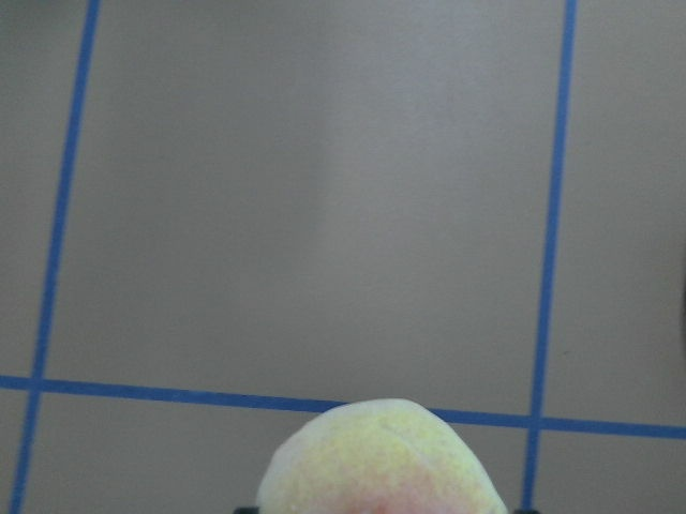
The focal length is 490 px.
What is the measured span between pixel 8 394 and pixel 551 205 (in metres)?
0.46

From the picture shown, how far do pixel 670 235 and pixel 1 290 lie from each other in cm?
54.5

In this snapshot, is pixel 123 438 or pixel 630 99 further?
pixel 630 99

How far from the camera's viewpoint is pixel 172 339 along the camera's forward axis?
393 mm

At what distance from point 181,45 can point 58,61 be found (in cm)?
10.3

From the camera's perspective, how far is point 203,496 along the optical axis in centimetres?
38.3

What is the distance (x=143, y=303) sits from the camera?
0.40 m

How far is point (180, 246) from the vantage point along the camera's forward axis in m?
0.40

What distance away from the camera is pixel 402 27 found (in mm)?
417

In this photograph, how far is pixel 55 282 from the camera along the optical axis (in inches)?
15.56

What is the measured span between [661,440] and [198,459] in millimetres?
368

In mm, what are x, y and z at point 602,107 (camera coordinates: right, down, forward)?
(218, -124, 414)

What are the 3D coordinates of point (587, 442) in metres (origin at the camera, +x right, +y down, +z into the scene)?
(0.195, 0.150, 0.393)

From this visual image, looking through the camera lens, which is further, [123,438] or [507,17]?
[507,17]

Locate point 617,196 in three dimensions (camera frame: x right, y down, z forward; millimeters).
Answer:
(227, -49, 409)

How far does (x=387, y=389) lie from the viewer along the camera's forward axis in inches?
15.46

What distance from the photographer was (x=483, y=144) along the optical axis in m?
0.41

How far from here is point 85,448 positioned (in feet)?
1.26

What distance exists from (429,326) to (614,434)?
171 millimetres

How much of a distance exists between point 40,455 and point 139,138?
26.2 cm
